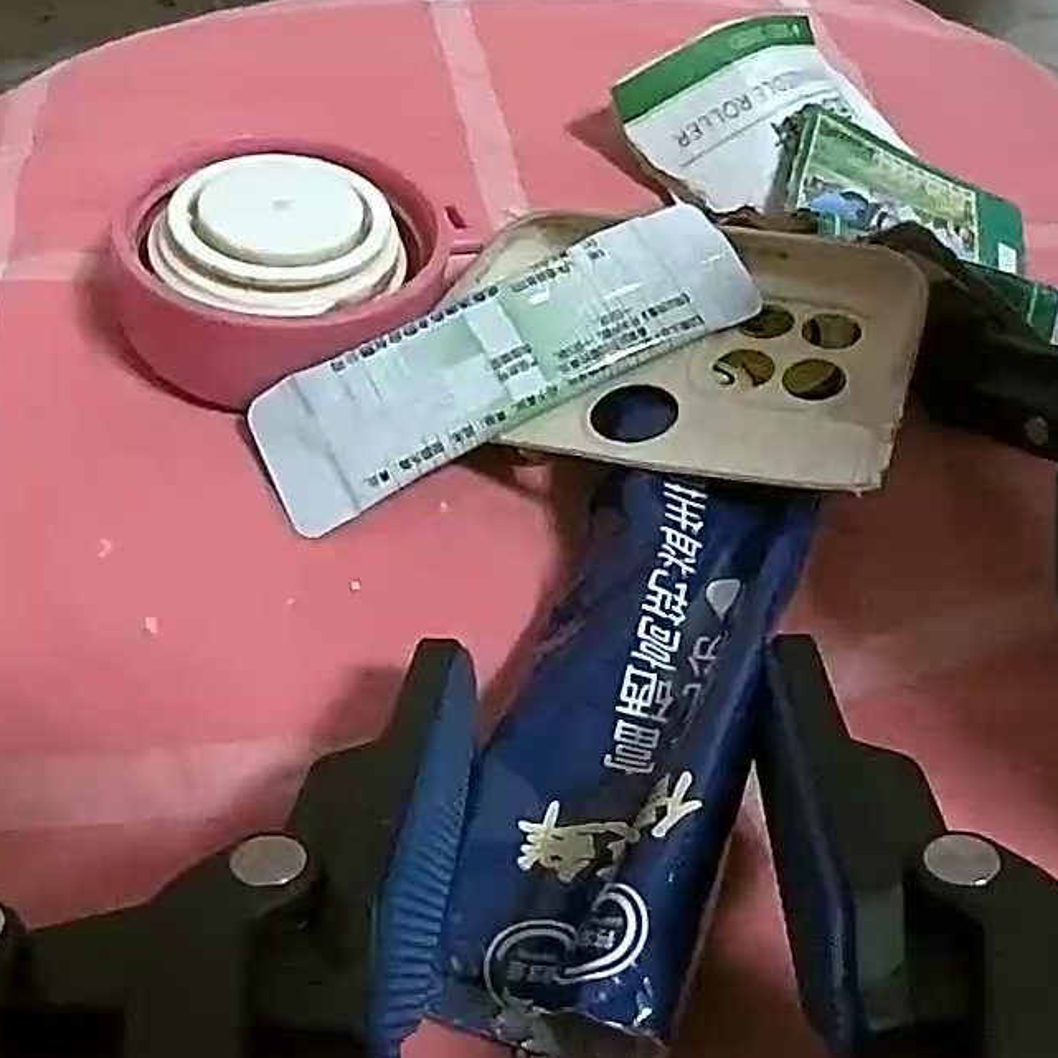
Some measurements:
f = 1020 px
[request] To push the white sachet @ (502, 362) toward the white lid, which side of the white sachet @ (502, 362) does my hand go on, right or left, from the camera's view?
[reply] right
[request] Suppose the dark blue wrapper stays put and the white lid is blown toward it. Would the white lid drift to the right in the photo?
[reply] yes
